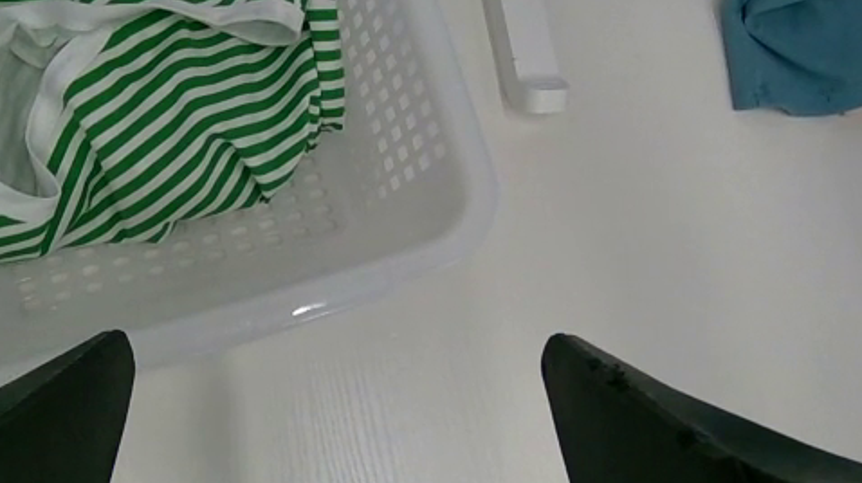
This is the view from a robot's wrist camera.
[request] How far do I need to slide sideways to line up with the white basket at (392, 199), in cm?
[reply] Probably 2 cm right.
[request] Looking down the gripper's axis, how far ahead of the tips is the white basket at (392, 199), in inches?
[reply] 7 in.
